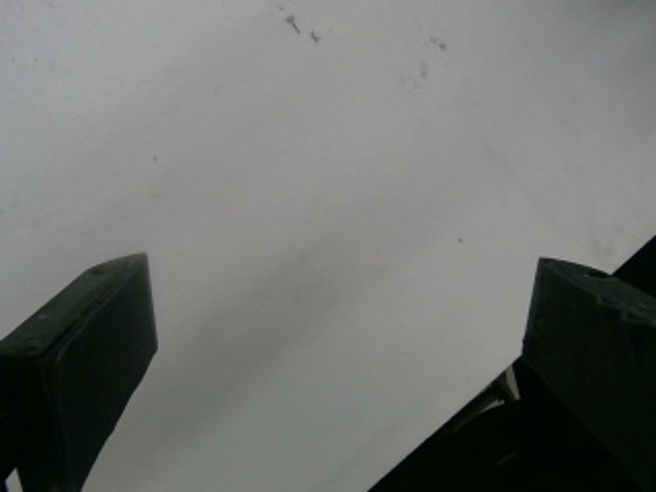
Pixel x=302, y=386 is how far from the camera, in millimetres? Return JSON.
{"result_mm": 171}
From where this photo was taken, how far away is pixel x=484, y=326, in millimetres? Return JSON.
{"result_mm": 188}
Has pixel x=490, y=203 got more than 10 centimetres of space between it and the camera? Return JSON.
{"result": true}
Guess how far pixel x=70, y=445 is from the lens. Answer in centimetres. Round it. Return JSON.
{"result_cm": 6}
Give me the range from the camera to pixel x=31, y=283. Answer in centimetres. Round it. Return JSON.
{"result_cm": 15}
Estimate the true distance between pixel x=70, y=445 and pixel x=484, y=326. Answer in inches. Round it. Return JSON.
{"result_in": 6}
